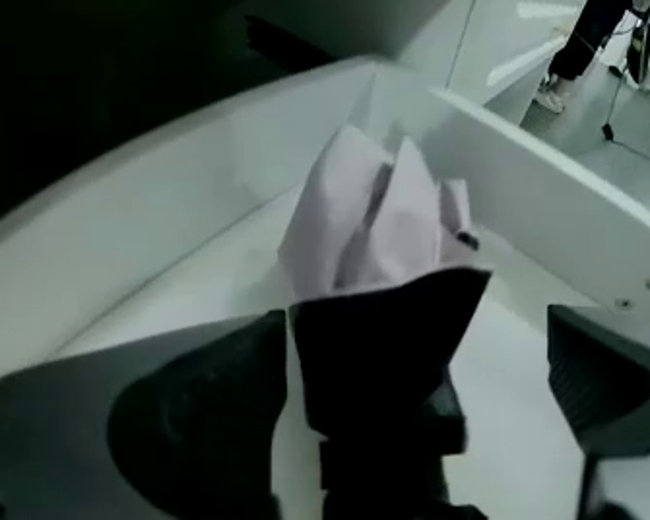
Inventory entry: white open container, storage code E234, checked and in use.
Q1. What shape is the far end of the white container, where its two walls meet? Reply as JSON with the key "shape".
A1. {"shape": "angled corner"}

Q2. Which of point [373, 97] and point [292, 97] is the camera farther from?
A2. point [373, 97]

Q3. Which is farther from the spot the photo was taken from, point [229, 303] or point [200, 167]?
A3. point [229, 303]

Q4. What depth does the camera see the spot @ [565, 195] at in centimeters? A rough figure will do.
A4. 14cm

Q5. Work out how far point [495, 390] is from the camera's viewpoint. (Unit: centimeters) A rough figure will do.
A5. 15cm

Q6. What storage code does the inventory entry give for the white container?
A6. E234

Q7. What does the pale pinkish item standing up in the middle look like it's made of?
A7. It looks like it's made of soft, folded fabric.

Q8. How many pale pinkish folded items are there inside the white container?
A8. Just one

